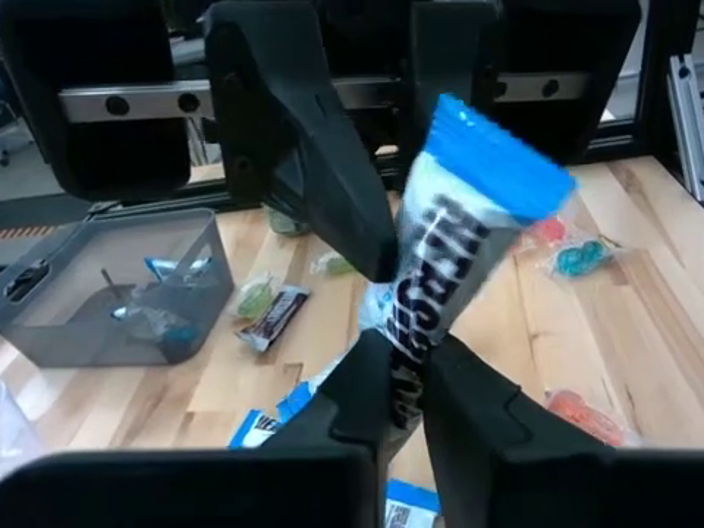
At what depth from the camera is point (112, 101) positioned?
5.47 inches

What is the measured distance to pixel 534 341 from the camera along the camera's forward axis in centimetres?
35.0

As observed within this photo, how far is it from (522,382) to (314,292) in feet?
0.685

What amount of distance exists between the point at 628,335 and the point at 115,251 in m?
0.512

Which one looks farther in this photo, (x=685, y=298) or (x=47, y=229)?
(x=47, y=229)

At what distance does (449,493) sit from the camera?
85mm

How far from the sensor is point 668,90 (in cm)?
48.0

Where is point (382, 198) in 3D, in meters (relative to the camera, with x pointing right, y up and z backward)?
(0.006, 0.014, -0.100)

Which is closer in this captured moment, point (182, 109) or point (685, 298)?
point (182, 109)

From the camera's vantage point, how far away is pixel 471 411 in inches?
2.79

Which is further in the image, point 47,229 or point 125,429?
point 47,229

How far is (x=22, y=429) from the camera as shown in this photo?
332 millimetres

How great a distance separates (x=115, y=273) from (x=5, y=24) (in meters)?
0.460

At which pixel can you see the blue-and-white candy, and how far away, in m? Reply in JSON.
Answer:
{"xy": [453, 242], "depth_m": 0.085}

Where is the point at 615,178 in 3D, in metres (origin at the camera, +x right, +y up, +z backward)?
(0.287, 0.093, -0.509)

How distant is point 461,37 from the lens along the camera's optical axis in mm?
130

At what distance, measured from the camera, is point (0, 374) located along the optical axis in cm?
45.5

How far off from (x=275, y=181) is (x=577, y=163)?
506mm
